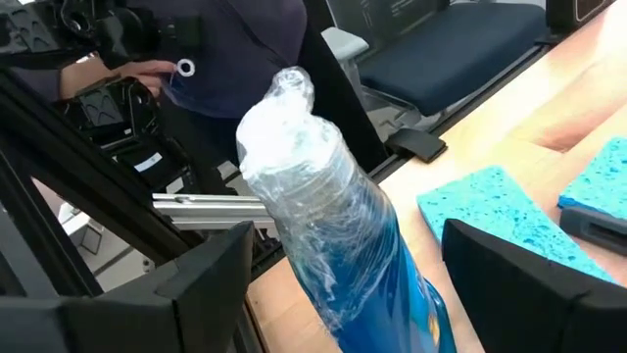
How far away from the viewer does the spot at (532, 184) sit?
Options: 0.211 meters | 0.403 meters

0.211 meters

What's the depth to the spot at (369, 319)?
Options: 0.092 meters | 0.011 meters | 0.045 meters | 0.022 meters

0.092 meters

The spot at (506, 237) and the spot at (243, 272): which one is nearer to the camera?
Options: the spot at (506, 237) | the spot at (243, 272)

the spot at (243, 272)

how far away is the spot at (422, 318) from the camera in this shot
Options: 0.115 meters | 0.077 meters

0.115 meters

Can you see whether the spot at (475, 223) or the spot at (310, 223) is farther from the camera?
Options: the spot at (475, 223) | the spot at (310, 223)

the spot at (475, 223)

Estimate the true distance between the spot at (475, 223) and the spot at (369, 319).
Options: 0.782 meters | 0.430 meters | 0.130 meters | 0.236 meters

0.130 meters

